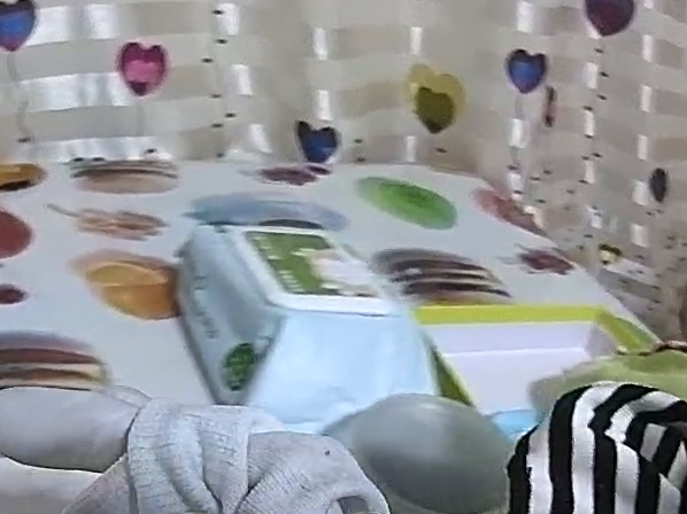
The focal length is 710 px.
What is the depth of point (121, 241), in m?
0.48
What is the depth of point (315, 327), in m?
0.31
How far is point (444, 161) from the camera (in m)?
0.74
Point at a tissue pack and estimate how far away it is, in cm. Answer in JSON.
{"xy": [291, 322], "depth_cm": 30.4}
